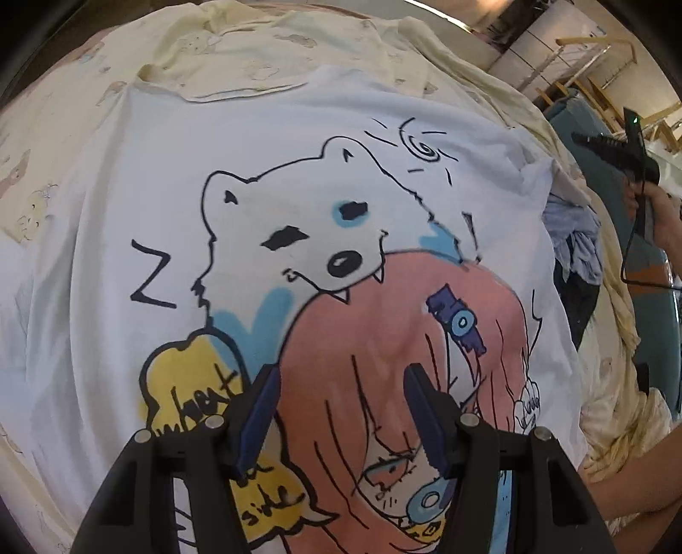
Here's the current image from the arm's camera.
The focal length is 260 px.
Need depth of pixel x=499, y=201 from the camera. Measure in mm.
232 millimetres.
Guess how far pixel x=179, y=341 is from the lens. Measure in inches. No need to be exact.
5 inches.
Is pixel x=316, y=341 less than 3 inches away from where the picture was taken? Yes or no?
No.
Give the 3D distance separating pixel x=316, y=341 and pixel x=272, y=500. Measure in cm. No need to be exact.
10 centimetres.
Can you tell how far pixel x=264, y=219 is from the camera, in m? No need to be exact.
0.15 metres.
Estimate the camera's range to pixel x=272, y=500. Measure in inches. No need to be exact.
4 inches.
